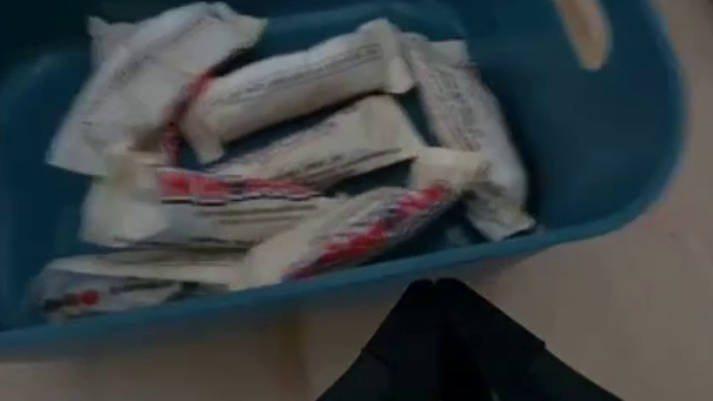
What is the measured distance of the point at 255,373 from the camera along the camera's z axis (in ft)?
0.55

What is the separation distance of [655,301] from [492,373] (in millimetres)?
133

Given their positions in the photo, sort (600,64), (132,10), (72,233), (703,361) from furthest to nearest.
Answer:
1. (132,10)
2. (72,233)
3. (703,361)
4. (600,64)

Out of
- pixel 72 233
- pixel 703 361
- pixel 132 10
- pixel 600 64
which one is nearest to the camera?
pixel 600 64

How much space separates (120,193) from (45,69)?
0.247 feet

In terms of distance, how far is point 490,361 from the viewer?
0.07 meters

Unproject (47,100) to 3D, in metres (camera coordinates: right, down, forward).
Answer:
(-0.114, -0.037, 0.203)

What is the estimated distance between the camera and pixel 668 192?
0.19 metres

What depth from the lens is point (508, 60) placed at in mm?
180

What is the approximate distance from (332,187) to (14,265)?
10.8 centimetres

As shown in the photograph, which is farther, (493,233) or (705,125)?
(705,125)

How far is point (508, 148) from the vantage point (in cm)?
17.3

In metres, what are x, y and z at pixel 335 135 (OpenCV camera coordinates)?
(-0.007, -0.021, 0.177)

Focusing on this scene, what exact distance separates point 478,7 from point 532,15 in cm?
3.5

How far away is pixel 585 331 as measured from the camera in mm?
168

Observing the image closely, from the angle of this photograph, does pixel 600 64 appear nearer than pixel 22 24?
Yes

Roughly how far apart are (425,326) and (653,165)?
67 mm

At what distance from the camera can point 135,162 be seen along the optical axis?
6.63 inches

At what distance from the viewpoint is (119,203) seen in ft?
0.55

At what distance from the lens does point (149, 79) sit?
186 millimetres

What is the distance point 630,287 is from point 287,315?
0.11 m

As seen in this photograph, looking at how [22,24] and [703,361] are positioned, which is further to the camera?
[22,24]

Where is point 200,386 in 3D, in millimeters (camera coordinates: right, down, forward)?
(-48, 57, 165)
